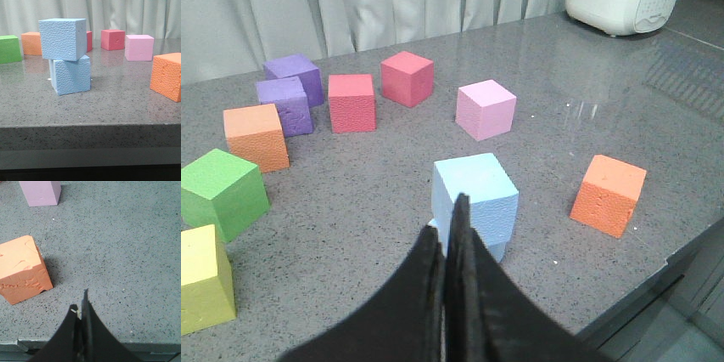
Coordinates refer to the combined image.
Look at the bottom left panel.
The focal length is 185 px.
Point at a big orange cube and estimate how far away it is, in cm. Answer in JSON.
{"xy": [18, 269], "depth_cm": 22.2}
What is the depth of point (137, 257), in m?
0.283
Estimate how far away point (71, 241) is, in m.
0.323
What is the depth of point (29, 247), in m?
0.243
